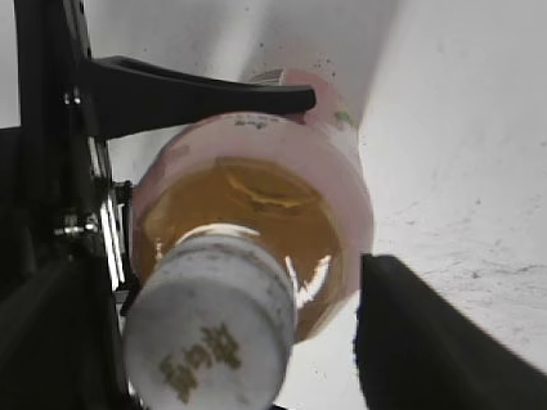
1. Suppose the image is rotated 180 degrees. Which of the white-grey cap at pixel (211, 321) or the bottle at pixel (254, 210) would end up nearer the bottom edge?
the bottle
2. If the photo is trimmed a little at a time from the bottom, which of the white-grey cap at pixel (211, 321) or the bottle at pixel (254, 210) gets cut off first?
the white-grey cap
